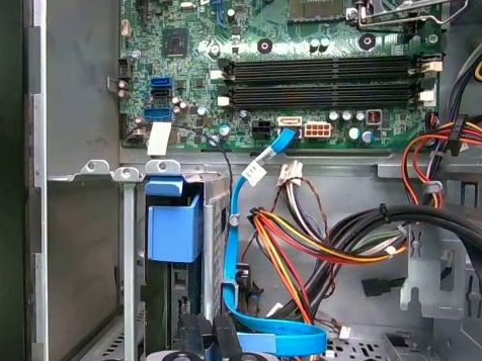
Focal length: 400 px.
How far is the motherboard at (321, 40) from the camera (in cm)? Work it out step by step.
True span ≈ 24.5 cm
Opposite edges: (121, 40), (442, 40)
Span in pixels = 442 - 121 = 321 px
Depth = focal length * true span / span in pixels = 400 * 24.5 / 321 = 30.5 cm
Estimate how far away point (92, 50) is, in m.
0.30
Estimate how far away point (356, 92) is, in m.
0.29
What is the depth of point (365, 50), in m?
0.30
